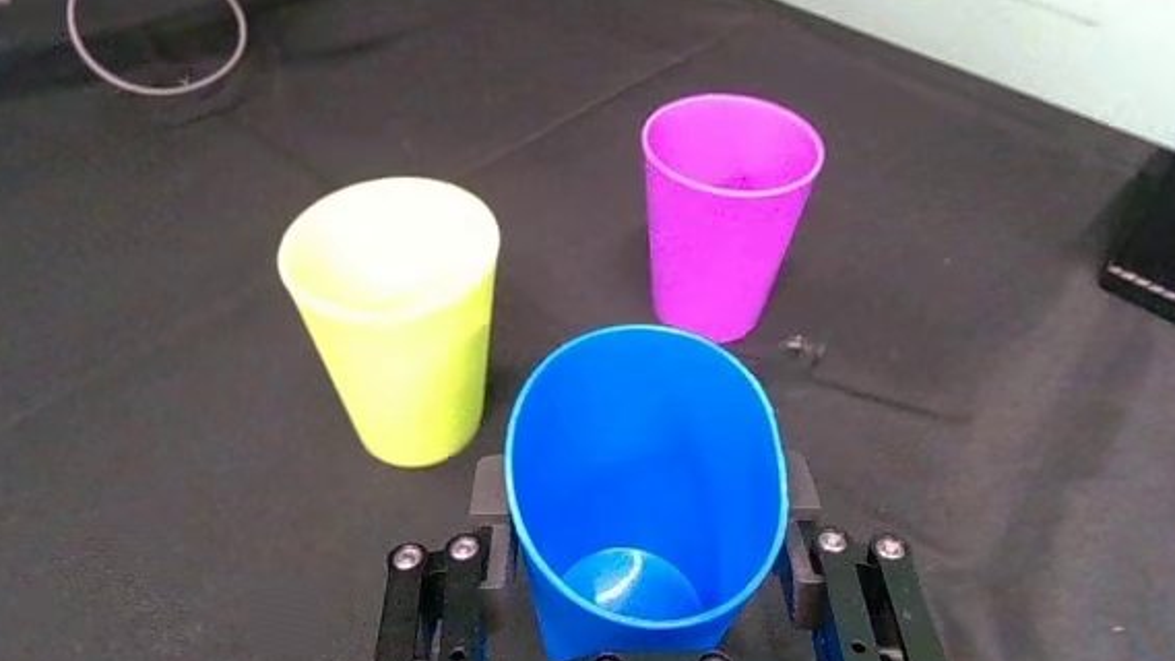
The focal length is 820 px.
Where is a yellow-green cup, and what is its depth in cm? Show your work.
Pixel: (389, 261)
Edge pixels: (356, 184), (476, 428)
Apparent size = √((476 − 356)² + (428 − 184)²) = 272 px
True size ≈ 9.1 cm
Distance = focal length × true size ÷ apparent size = 820 × 9.1 ÷ 272 = 27.4 cm
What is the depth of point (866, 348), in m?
0.325
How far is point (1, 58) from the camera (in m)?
0.483
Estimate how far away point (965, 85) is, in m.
0.490
